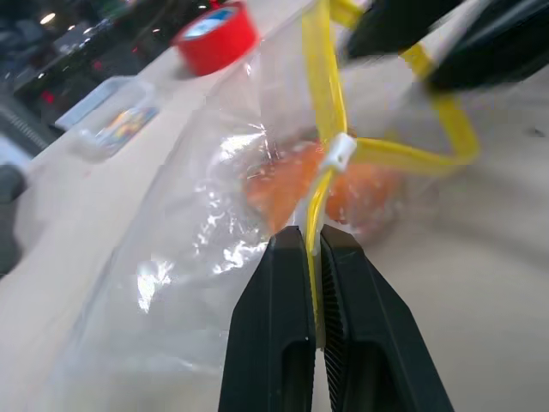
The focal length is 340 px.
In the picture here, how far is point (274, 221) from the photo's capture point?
0.19 meters

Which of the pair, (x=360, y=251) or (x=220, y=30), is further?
(x=220, y=30)

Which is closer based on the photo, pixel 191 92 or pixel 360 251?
pixel 360 251

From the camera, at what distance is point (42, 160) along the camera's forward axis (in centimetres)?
49.5

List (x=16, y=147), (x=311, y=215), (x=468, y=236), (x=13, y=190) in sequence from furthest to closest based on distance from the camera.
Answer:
(x=16, y=147), (x=13, y=190), (x=468, y=236), (x=311, y=215)

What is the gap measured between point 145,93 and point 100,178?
12.9 cm

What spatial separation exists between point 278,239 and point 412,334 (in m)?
0.04

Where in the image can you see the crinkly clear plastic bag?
(206, 223)

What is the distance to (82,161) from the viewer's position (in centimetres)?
42.7

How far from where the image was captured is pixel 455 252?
0.478 feet

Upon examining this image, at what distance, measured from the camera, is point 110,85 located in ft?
1.51

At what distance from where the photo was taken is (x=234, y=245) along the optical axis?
19.8cm

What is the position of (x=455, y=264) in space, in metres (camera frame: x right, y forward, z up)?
(0.077, 0.142, -0.024)

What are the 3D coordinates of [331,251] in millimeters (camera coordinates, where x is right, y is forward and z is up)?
(13, 76, -9)

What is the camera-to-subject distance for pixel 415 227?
0.533ft

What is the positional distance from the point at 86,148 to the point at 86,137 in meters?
0.05

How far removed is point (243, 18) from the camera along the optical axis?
1.395ft

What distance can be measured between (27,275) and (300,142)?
267 mm
